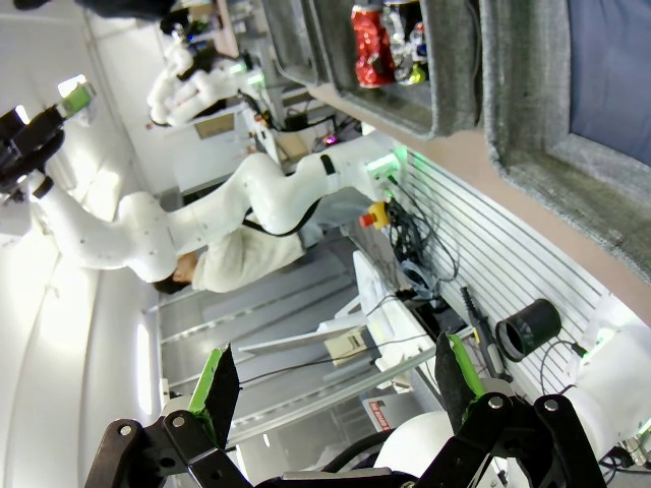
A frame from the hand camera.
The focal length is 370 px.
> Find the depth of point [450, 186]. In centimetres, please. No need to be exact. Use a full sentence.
From the lens, point [450, 186] is about 77 centimetres away.
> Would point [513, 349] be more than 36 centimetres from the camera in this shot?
Yes
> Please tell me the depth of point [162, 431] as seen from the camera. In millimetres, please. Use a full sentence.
The camera sees point [162, 431] at a depth of 91 millimetres.
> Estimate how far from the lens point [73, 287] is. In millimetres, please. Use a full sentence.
Point [73, 287] is at a depth of 2261 millimetres.
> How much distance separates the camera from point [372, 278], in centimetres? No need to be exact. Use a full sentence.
From the viewpoint of this photo, point [372, 278] is 118 centimetres away.
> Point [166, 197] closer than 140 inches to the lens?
No
